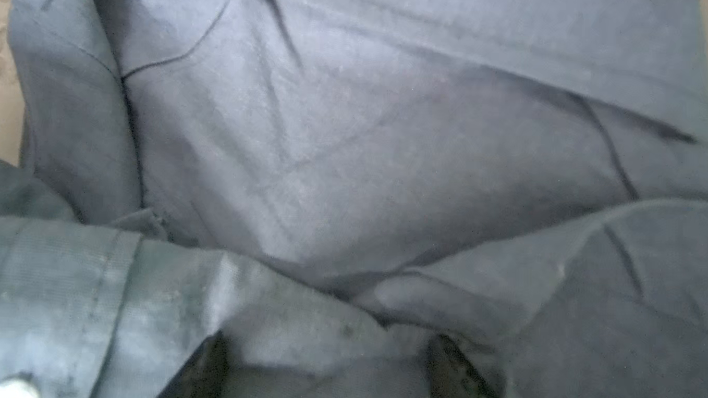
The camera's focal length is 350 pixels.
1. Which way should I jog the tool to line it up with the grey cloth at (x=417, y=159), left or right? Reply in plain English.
With respect to the fingers, the grey cloth at (x=417, y=159) is located on the right.
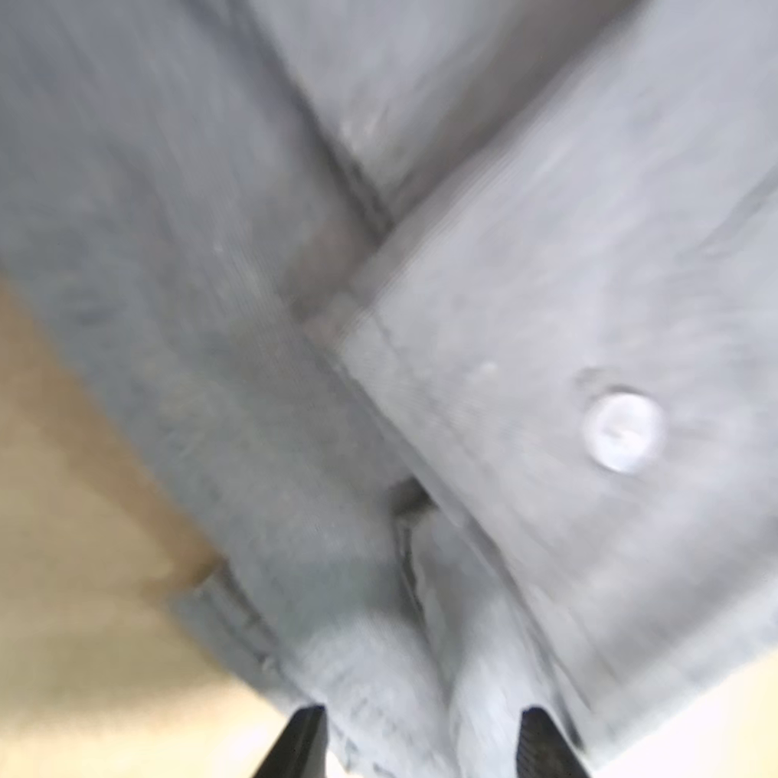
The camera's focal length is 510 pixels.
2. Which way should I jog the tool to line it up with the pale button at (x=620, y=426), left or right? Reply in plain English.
With respect to the fingers, the pale button at (x=620, y=426) is located on the right.
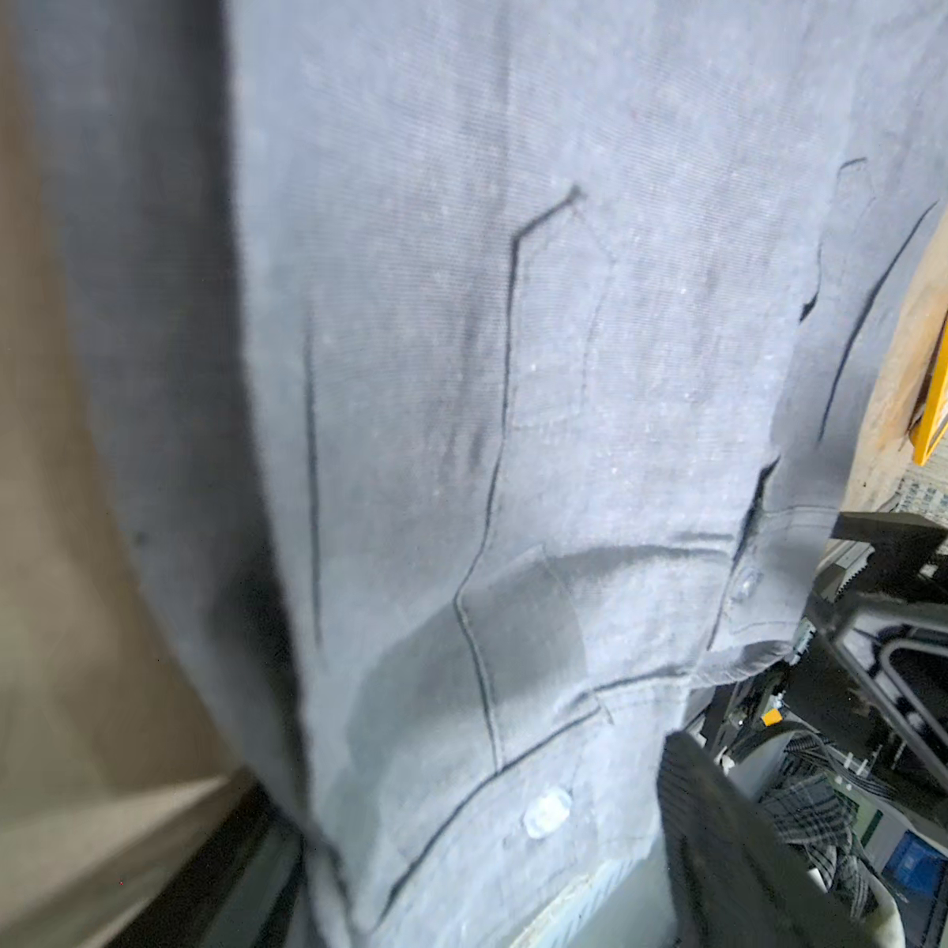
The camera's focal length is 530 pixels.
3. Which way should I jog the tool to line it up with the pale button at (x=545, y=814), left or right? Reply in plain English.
With respect to the fingers, the pale button at (x=545, y=814) is located on the right.
